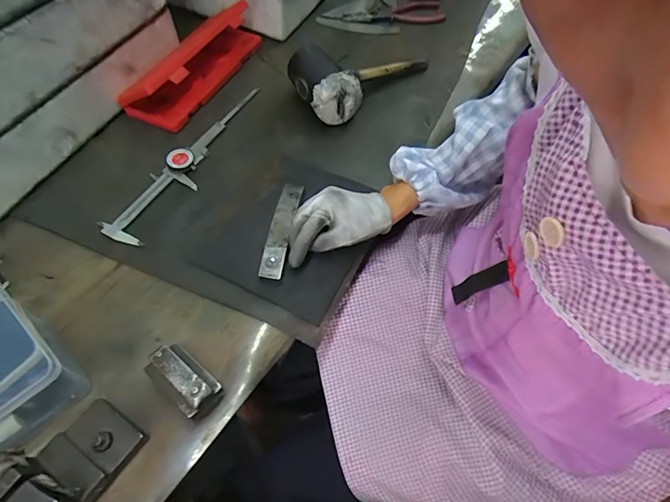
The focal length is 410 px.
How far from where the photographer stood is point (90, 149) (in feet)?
1.934

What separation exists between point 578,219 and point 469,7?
79.9 cm

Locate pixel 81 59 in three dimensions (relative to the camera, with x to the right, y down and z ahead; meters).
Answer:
(-0.333, -0.252, 0.536)

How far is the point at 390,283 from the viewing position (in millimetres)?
561

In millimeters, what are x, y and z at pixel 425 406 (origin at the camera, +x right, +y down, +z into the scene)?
(113, 195, 510)

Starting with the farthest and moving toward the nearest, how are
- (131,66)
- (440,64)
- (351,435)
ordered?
(440,64)
(131,66)
(351,435)

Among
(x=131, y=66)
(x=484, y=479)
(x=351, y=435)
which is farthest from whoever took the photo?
(x=131, y=66)

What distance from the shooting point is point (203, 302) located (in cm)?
47.5

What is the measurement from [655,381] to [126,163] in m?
0.664

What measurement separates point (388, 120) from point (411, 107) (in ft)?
0.184

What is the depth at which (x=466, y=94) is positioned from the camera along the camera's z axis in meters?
0.711

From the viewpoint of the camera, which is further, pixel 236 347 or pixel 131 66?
pixel 131 66

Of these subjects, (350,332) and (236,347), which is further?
(350,332)

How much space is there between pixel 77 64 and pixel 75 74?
1.5cm

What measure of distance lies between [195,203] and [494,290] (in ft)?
1.272

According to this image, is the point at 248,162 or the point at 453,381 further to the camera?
the point at 248,162

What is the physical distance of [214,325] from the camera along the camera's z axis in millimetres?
463

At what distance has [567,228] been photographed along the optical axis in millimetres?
244

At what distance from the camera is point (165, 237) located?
1.695 ft

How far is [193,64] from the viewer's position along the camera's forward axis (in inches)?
24.99

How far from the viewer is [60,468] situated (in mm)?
360

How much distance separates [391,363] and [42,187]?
52.4 cm

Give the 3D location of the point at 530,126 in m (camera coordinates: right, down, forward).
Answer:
(0.152, -0.097, 0.317)
